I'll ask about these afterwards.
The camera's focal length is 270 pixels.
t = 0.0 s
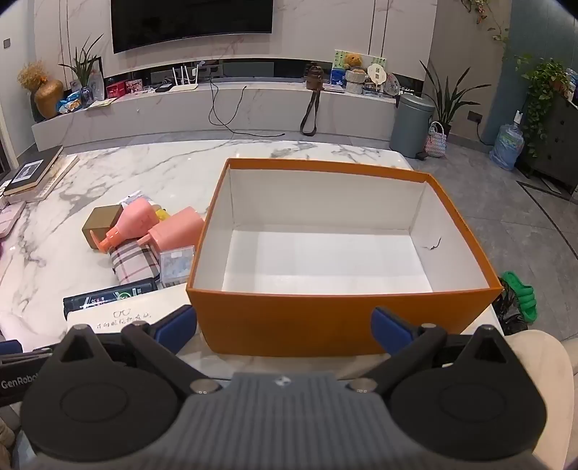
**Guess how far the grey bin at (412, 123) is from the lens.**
59.1in from the camera.

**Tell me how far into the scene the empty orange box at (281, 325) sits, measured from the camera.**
The camera is 9.0in from the empty orange box at (281, 325).

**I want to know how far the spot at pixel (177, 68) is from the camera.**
About 63.6in from the camera.

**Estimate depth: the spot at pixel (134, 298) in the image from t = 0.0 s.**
Its depth is about 10.3in.

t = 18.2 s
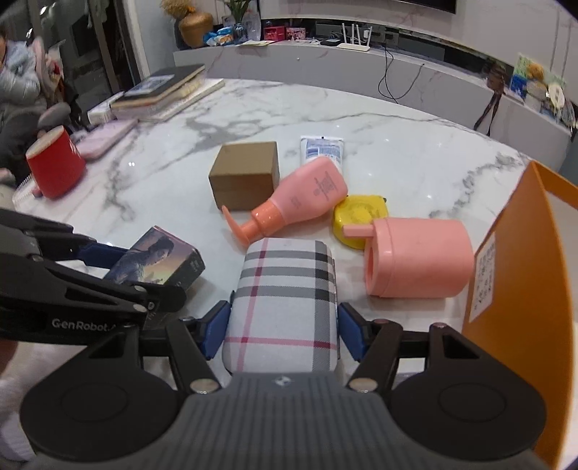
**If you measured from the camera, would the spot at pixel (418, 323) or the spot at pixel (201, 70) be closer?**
Going with the spot at pixel (418, 323).

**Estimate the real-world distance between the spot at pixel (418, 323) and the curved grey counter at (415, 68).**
Looks like 63.6in.

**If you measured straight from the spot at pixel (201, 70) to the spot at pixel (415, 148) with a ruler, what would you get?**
roughly 20.5in

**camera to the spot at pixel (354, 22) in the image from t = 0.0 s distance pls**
Close to 55.1in.

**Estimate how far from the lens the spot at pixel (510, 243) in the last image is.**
Approximately 5.3in.

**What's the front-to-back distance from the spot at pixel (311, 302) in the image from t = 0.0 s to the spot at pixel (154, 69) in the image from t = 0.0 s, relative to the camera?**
About 56.3in.

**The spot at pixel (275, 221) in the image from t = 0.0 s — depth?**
The camera is 16.8in from the spot at pixel (275, 221) in the image from t = 0.0 s.

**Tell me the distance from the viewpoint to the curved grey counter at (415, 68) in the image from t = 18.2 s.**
Estimated at 47.3in.

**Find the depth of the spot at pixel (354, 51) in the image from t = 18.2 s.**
51.7in or so.

